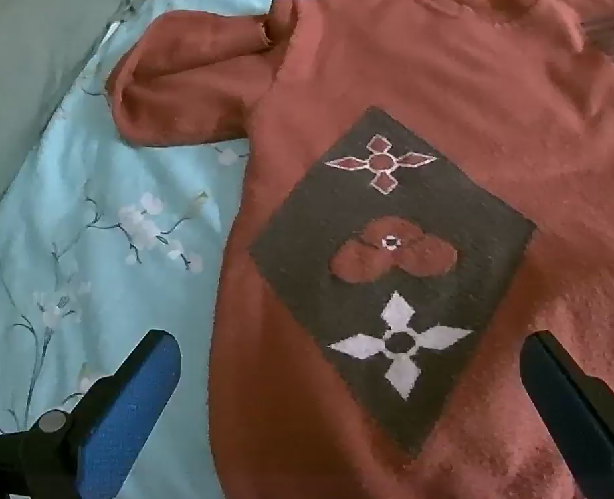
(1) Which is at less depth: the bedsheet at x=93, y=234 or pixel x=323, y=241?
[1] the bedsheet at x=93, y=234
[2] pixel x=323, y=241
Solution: [2] pixel x=323, y=241
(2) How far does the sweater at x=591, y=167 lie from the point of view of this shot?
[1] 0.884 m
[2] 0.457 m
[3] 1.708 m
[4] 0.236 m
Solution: [4] 0.236 m
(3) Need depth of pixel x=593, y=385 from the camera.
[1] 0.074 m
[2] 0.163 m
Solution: [1] 0.074 m
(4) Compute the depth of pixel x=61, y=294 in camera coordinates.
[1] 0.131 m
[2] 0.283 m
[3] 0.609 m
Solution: [2] 0.283 m
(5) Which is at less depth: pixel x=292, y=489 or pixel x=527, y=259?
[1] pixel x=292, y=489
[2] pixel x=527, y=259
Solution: [1] pixel x=292, y=489
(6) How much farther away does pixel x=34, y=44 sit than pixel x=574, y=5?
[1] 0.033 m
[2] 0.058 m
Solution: [2] 0.058 m
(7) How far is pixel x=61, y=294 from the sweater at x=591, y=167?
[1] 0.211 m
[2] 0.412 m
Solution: [2] 0.412 m
